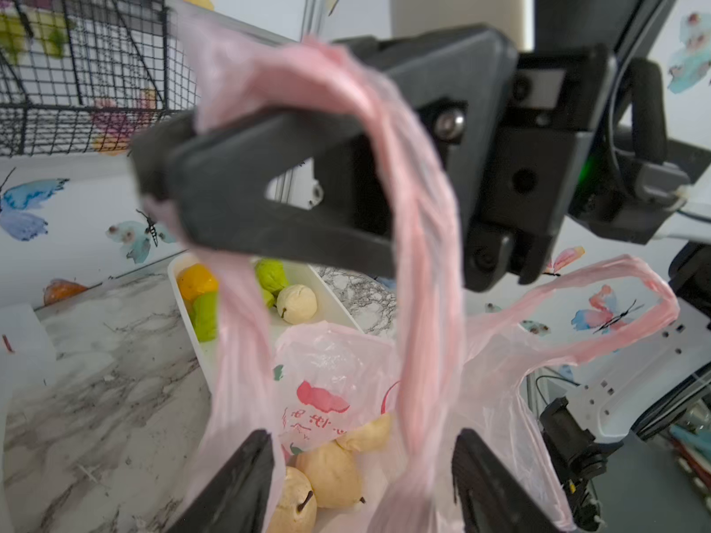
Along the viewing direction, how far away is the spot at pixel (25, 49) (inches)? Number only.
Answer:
13.2
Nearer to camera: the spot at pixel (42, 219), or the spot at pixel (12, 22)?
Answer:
spot at pixel (12, 22)
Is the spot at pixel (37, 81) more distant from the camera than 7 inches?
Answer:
yes
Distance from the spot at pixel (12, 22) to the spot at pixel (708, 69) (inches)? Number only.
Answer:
36.3
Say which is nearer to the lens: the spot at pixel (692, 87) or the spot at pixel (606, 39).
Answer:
spot at pixel (606, 39)
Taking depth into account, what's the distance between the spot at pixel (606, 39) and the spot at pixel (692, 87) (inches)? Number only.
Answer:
24.3
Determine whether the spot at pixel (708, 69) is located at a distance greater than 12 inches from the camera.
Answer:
yes
